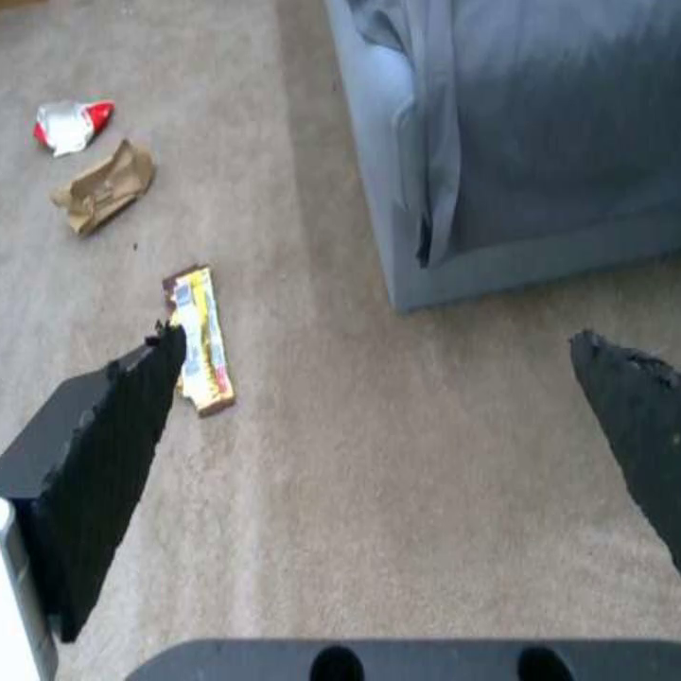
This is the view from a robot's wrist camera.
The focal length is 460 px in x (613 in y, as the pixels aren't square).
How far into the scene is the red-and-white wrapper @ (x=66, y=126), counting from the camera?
98 cm from the camera.
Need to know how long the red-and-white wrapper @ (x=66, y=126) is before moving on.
I'd say 14 cm.
